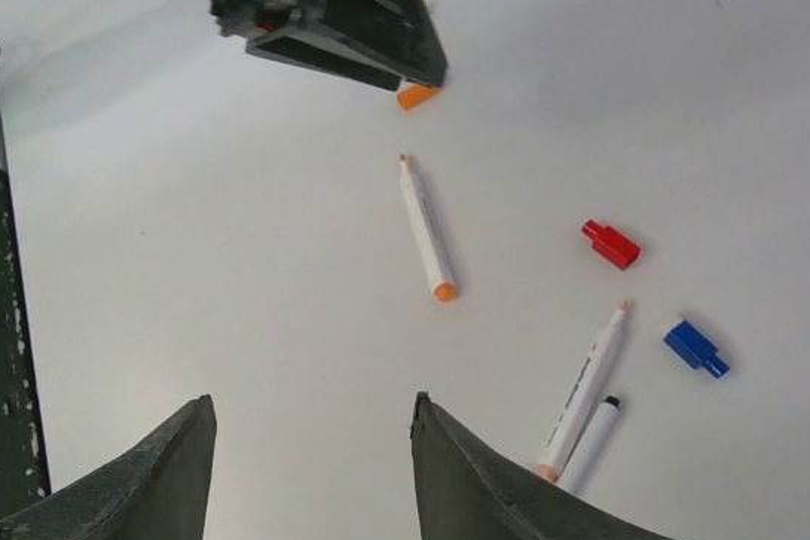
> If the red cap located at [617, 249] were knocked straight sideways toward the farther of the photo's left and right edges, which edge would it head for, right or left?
left
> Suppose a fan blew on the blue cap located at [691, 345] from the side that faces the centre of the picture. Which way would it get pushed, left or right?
right
